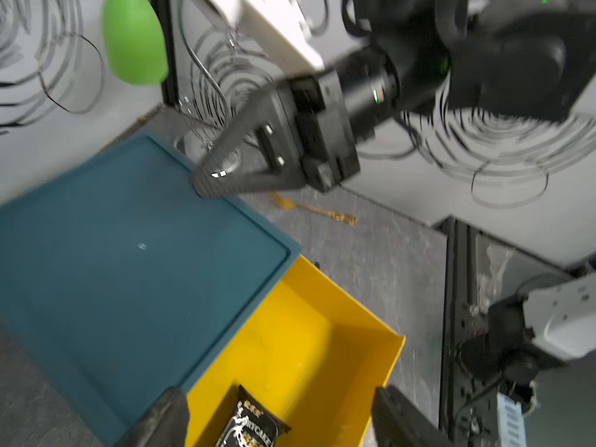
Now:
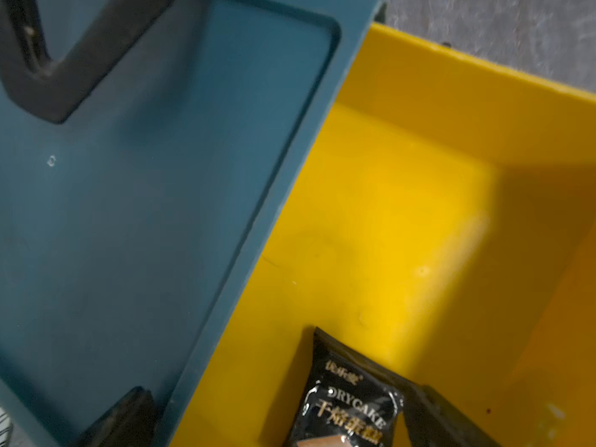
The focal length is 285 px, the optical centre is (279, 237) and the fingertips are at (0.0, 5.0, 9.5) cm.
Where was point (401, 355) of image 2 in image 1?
[282, 409]
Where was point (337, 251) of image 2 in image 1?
[257, 345]
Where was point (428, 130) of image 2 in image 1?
[307, 299]
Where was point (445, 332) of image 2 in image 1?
[305, 399]
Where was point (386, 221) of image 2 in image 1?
[284, 336]
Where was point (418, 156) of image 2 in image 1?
[302, 309]
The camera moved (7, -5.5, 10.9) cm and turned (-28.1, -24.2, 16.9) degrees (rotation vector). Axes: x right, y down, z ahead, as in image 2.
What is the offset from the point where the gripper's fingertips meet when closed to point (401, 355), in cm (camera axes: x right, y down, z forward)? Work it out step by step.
Same point in image 1: (282, 409)
Lens distortion: small, but non-square pixels can throw off triangulation
Depth ~ 13.8 cm
Right of the camera ~ 5.9 cm
Down from the camera ~ 5.3 cm
Offset = (right, down, depth) - fingertips = (5.9, 5.3, 13.8) - (0.0, 5.0, 9.5) = (5.9, 0.3, 4.3) cm
Between the fingers? no
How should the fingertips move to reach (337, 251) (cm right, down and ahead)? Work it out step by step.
Same point in image 1: (257, 345)
Lens distortion: small, but non-square pixels can throw off triangulation
Depth ~ 14.8 cm
Right of the camera = (x - centre x) * depth / focal length = (337 - 279) * 14.8 / 285 = 3.0 cm
Down from the camera = (y - centre y) * depth / focal length = (251 - 237) * 14.8 / 285 = 0.7 cm
Offset = (right, down, depth) - fingertips = (3.0, 0.7, 14.8) - (0.0, 5.0, 9.5) = (3.0, -4.3, 5.3) cm
Between the fingers? no
